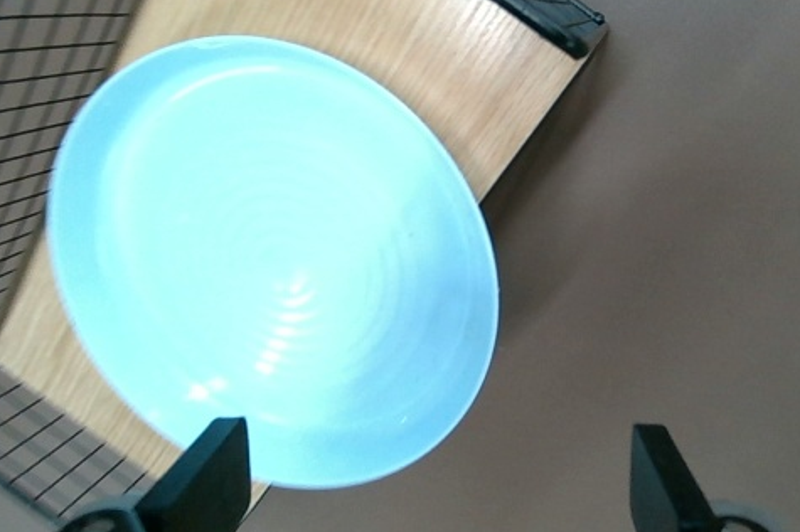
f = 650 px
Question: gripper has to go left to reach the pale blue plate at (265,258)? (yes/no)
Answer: Yes

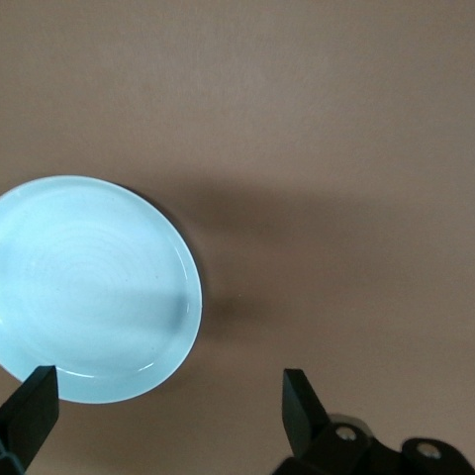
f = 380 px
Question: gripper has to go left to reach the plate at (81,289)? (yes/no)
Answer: Yes

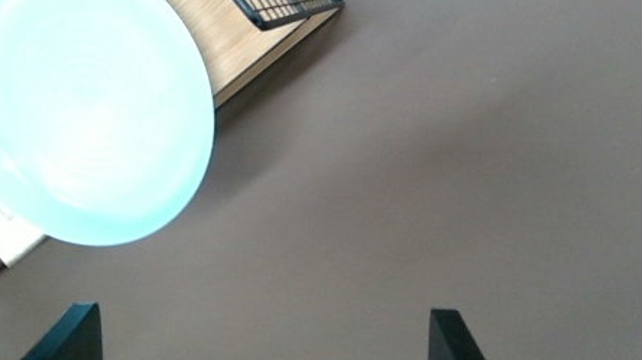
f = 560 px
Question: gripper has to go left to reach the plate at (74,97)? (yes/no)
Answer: Yes

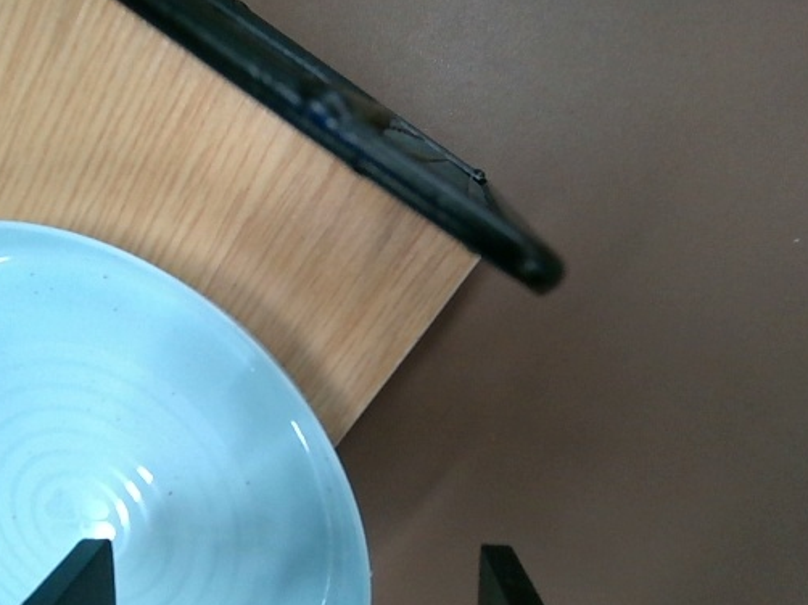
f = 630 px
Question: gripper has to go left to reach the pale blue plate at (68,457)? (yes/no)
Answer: Yes

